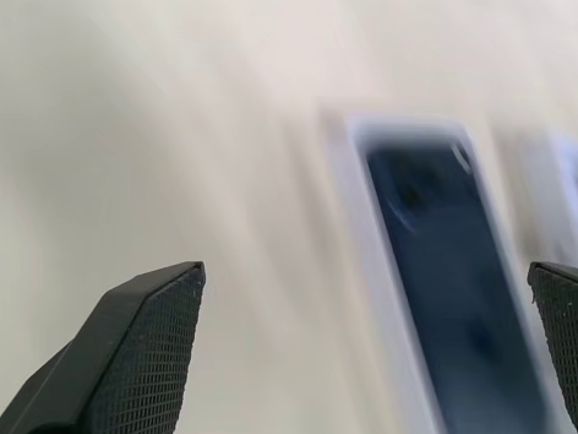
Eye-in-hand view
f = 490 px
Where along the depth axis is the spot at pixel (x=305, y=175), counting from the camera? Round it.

Seen from the camera, the spot at pixel (x=305, y=175) lies at a depth of 21 centimeters.

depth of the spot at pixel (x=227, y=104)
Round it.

Relative to the camera, the spot at pixel (x=227, y=104) sits at a depth of 20 centimeters.

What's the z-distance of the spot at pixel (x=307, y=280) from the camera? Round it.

Looking through the camera, the spot at pixel (x=307, y=280) is about 20 centimeters away.

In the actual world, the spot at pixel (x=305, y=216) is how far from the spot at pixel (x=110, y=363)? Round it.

The distance from the spot at pixel (x=305, y=216) to the spot at pixel (x=110, y=363) is 15 centimeters.

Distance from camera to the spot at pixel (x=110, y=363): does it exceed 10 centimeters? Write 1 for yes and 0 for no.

0

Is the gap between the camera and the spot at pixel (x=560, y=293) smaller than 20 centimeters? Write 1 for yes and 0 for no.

1

